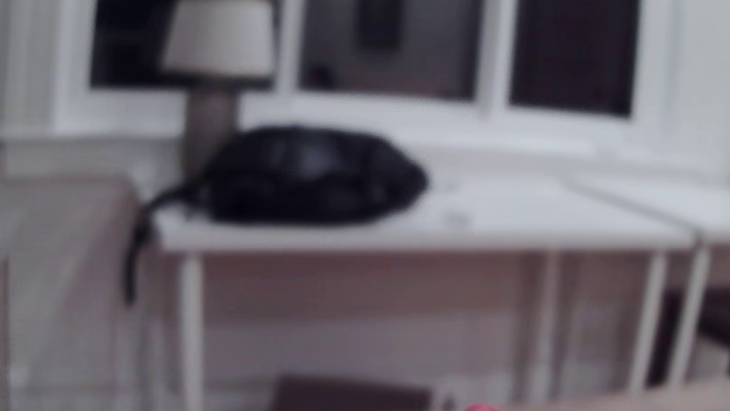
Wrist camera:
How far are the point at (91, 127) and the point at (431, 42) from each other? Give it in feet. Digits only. 2.4
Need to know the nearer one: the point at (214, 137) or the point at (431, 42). point at (214, 137)
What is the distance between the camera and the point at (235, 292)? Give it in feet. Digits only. 5.5
